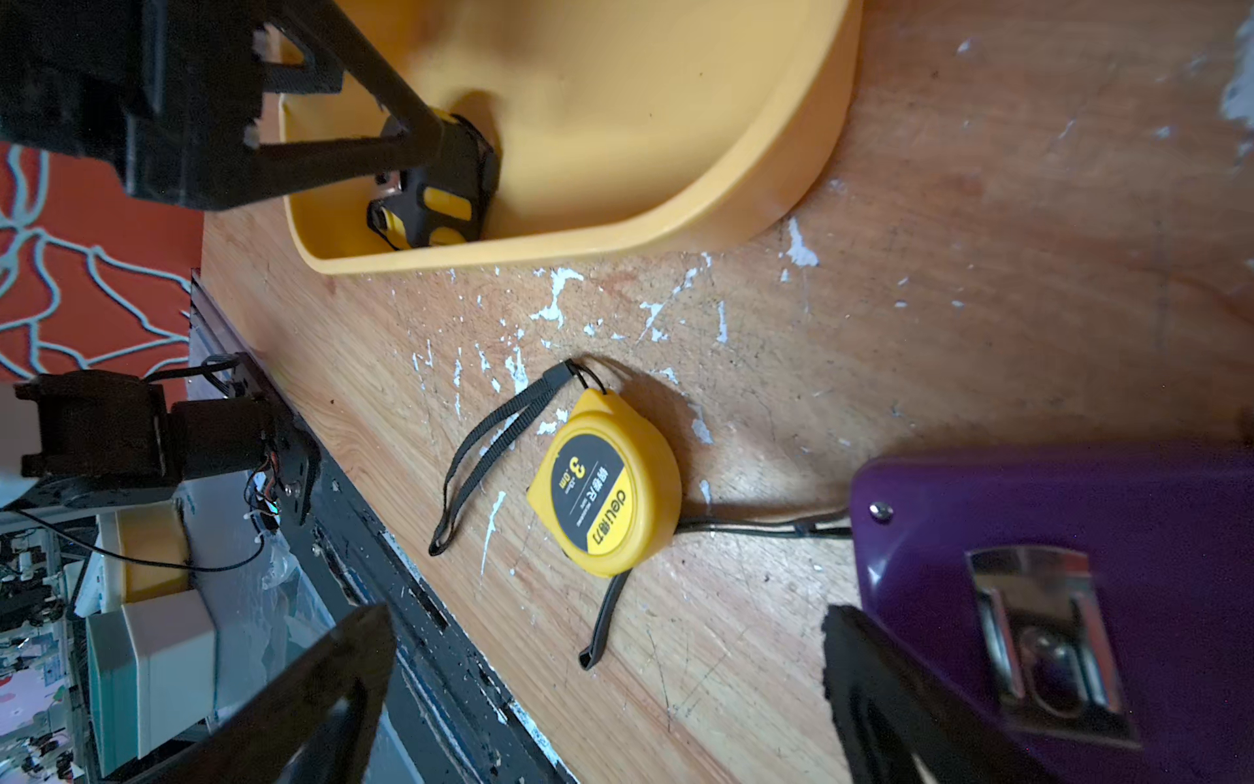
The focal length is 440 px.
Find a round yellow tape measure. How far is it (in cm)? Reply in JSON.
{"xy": [603, 494], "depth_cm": 15.4}
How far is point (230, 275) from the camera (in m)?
0.471
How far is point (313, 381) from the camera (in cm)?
35.6
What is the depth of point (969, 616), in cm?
9.3
